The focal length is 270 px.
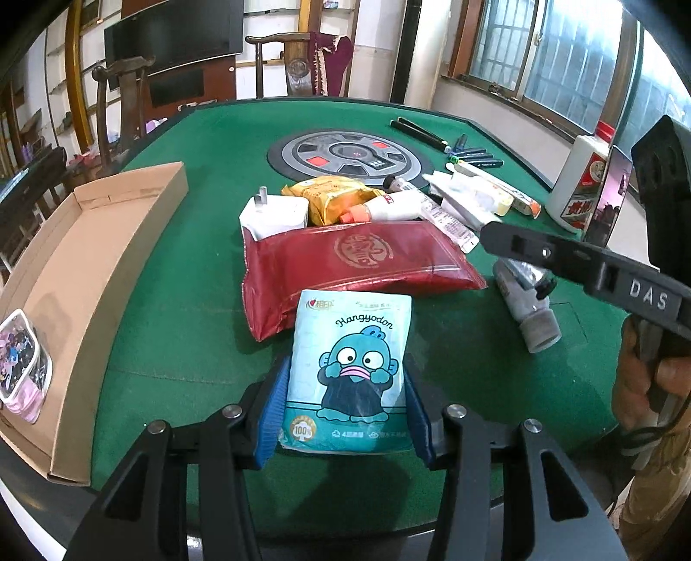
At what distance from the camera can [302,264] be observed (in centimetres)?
16.2

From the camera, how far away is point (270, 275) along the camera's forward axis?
0.16 m

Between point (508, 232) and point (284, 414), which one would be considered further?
point (508, 232)

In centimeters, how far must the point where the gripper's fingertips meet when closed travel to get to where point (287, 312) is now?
4.1

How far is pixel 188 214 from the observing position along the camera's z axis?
224 millimetres

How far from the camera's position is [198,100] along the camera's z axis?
5.109ft

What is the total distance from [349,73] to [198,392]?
2240mm

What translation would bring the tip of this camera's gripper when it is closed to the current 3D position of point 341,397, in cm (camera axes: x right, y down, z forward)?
(-0.1, 0.7, -3.2)

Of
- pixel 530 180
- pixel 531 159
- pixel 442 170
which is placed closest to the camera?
pixel 442 170

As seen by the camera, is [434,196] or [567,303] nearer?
[567,303]

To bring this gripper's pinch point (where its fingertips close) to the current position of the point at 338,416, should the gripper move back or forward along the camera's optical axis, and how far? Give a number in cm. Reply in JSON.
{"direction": "back", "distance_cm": 3.6}

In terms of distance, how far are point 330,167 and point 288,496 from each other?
320 mm

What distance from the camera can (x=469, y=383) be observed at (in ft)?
0.48

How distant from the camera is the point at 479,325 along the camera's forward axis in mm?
175

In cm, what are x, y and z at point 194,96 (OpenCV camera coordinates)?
(-126.6, -163.9, 151.5)

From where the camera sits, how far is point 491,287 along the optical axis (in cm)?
20.0

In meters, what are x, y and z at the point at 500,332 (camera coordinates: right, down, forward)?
(0.116, 0.031, 0.173)

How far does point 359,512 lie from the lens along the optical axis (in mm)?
97

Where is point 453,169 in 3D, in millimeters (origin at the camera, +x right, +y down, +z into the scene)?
(158, -176, 335)

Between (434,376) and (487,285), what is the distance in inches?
4.01

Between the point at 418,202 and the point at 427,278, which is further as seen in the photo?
the point at 418,202

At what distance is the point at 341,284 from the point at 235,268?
0.285 ft

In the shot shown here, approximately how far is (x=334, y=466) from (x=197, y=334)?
0.11 m

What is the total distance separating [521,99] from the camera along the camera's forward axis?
100.2 centimetres

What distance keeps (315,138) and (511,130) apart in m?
1.43

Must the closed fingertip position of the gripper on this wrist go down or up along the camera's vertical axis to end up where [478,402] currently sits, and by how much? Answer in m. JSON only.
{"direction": "down", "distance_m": 0.034}

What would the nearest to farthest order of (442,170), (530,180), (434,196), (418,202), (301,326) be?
1. (301,326)
2. (418,202)
3. (434,196)
4. (442,170)
5. (530,180)
